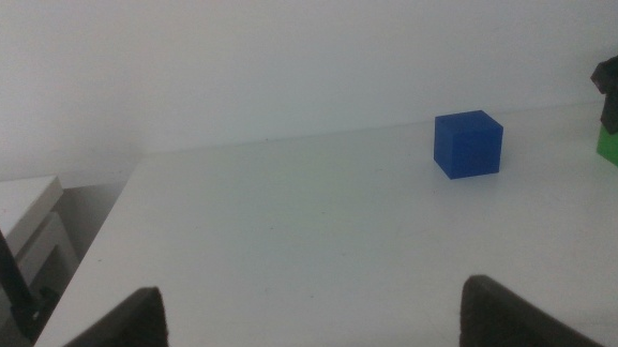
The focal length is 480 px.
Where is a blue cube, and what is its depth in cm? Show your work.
Location: (467, 150)
Edges: (435, 144), (500, 144)
Size in pixels = 500 − 435 = 65 px
Physical size ≈ 6.6 cm
Distance from the camera = focal length × physical size / size in pixels = 480 × 6.6 / 65 = 48.7 cm
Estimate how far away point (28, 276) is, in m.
0.542
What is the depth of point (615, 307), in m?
0.328
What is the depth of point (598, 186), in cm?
46.1
